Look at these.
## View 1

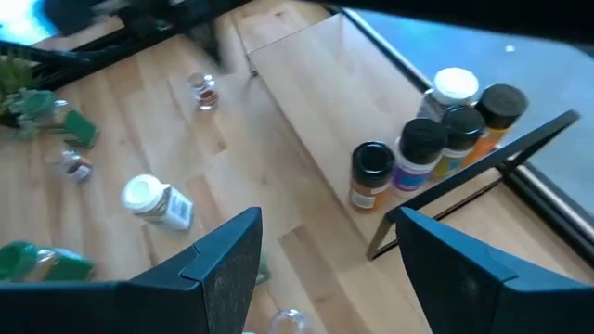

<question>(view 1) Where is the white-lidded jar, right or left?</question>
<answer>left</answer>
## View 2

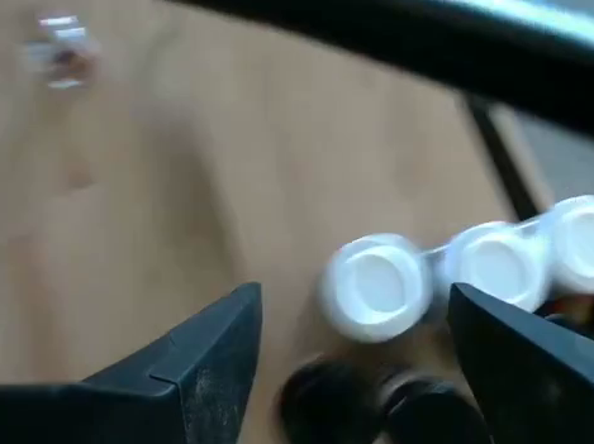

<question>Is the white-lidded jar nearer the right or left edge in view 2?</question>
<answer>right</answer>
